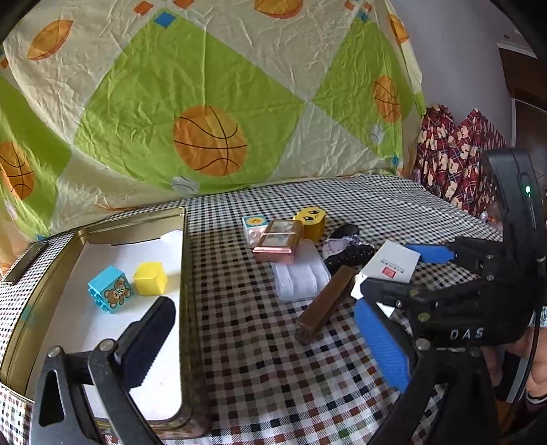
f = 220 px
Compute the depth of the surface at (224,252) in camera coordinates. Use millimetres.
Maybe 287mm.
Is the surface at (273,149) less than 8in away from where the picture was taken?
No.
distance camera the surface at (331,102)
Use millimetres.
Roughly 486mm.
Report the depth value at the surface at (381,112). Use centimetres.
Its depth is about 55.2cm.
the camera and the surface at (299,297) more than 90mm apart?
Yes.
